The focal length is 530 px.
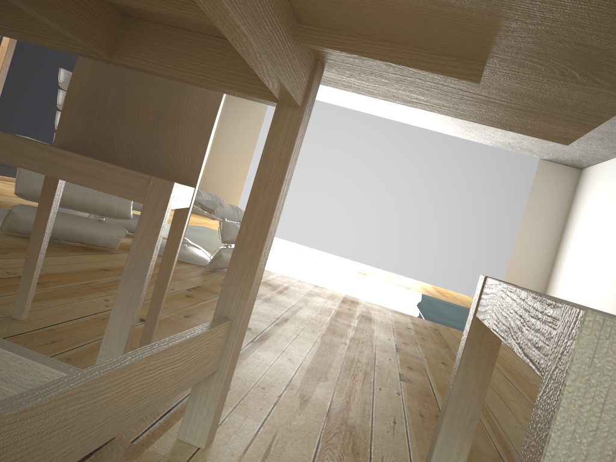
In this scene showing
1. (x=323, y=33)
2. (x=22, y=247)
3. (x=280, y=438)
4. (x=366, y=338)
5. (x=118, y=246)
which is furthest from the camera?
(x=118, y=246)

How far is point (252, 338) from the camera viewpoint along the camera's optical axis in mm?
1819

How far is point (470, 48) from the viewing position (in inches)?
27.7

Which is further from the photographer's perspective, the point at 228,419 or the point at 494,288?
the point at 228,419

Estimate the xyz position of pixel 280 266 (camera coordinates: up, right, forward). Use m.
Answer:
(-0.43, -0.24, 4.49)

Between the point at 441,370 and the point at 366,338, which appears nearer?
the point at 441,370

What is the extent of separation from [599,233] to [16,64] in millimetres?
6993

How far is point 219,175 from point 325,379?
7.91 metres

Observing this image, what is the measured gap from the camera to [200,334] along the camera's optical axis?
795 millimetres

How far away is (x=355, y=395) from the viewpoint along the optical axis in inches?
59.9

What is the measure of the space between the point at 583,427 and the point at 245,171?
9.04 m

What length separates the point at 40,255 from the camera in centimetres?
131

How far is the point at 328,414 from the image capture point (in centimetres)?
130

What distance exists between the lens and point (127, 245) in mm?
3085

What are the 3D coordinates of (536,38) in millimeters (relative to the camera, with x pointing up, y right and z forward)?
(205, 266, 621)

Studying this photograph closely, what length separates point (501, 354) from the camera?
319 centimetres

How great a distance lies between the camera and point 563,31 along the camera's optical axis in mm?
585

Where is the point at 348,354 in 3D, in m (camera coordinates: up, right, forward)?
(-0.52, 0.15, 2.00)

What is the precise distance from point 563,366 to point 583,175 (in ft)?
29.6

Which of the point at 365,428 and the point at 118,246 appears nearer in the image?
the point at 365,428

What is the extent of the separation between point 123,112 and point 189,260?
6.45ft

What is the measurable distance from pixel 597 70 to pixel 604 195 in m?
7.55

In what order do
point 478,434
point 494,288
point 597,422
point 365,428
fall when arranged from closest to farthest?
1. point 597,422
2. point 494,288
3. point 365,428
4. point 478,434
